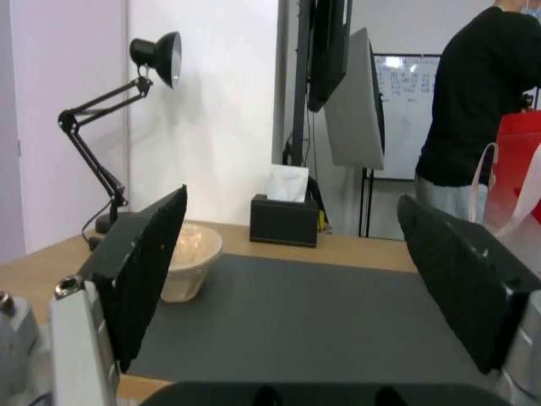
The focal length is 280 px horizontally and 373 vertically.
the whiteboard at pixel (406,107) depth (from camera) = 2.609 m
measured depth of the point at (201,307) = 0.469 m
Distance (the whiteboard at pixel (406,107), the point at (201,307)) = 2.701 m
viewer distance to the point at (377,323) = 0.455 m
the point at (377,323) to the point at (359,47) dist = 1.549 m
